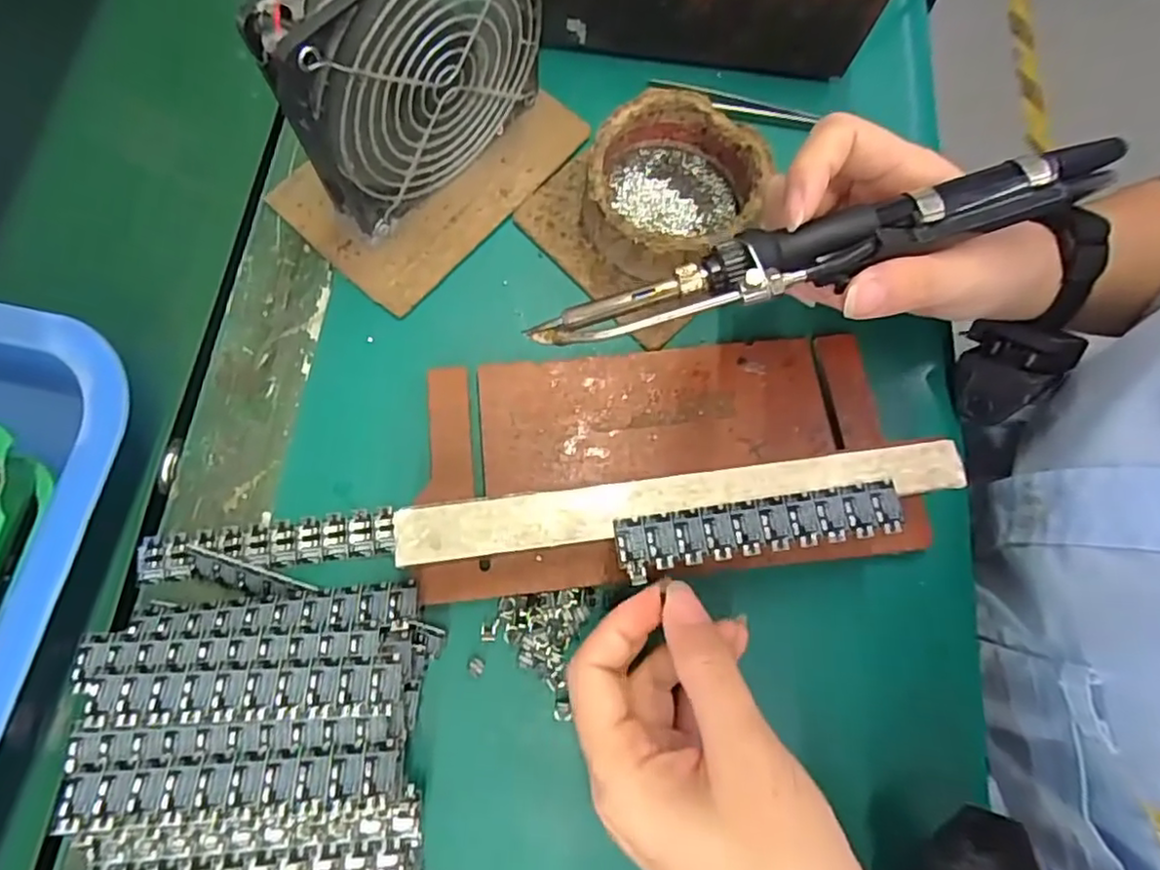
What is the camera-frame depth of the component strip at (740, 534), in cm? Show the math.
Edges: (617, 554), (903, 512)
Actual size parallel to the image plane ~ 10.8 cm
Size in the image = sqrt((903 - 617)**2 + (554 - 512)**2) = 289 px
Focal length ~ 640 px
Distance from the camera = focal length * actual size / size in the image = 640 * 10.8 / 289 = 23.9 cm
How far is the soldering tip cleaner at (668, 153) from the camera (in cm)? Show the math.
Edges: (592, 166), (773, 166)
Actual size parallel to the image plane ~ 8.6 cm
Size in the image = 773 - 592 = 181 px
Distance from the camera = focal length * actual size / size in the image = 640 * 8.6 / 181 = 30.4 cm
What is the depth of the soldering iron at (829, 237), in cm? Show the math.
Edges: (527, 332), (1113, 175)
Actual size parallel to the image plane ~ 20.7 cm
Size in the image = sqrt((1113 - 527)**2 + (332 - 175)**2) = 607 px
Distance from the camera = focal length * actual size / size in the image = 640 * 20.7 / 607 = 21.8 cm
